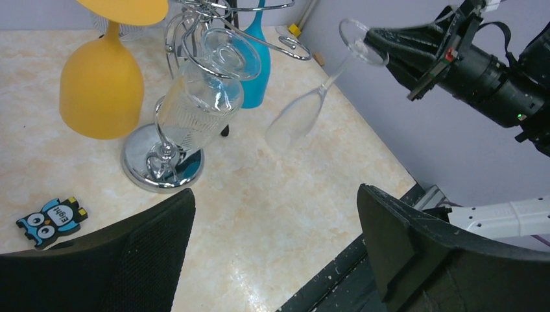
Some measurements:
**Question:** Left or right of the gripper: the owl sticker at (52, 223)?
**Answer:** left

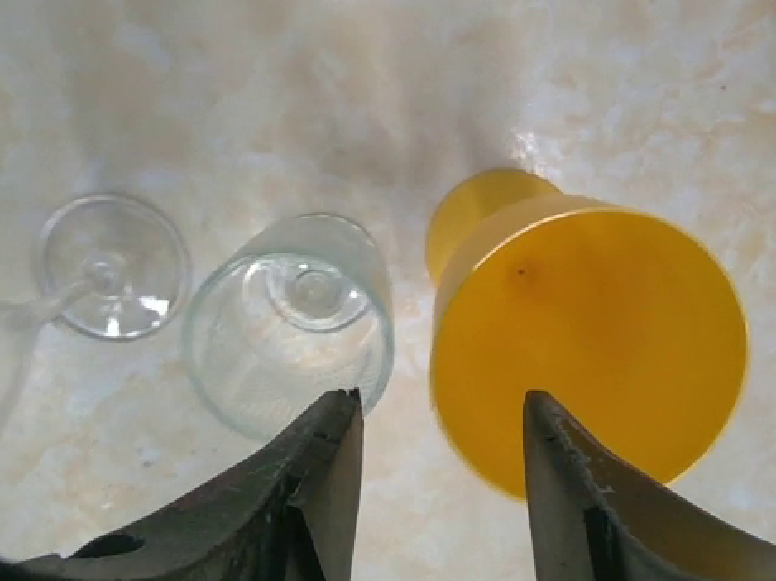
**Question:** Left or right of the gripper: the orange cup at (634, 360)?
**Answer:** right

